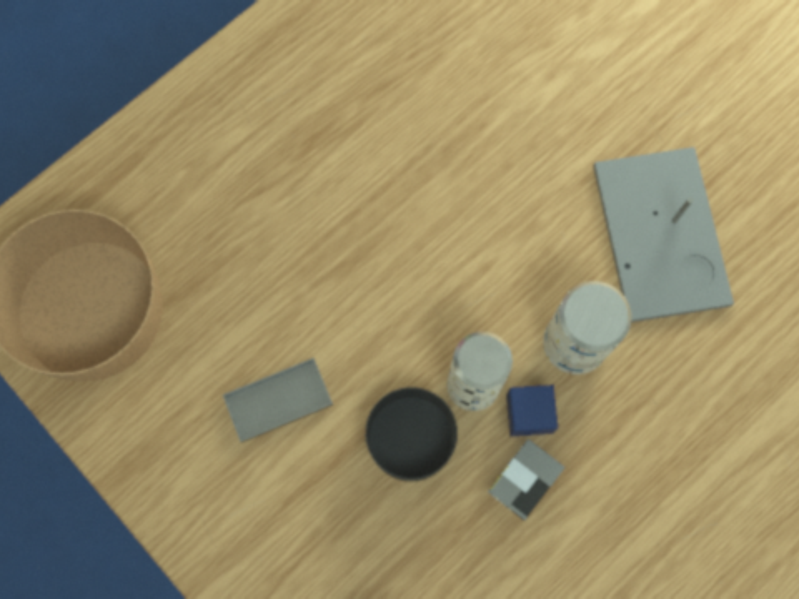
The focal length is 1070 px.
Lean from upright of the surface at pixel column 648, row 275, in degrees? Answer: 90
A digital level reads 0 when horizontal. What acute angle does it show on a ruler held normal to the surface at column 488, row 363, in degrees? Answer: 90
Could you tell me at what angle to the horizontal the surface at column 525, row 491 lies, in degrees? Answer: 0
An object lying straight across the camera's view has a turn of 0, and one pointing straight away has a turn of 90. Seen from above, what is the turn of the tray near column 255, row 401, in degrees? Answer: 23
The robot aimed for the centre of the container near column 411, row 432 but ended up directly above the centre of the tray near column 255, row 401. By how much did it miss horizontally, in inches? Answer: 5.5
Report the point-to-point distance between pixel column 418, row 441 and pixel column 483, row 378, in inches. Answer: 5.8
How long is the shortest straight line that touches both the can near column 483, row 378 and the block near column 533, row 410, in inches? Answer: 0.3
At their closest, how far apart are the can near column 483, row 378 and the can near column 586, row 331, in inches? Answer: 2.1
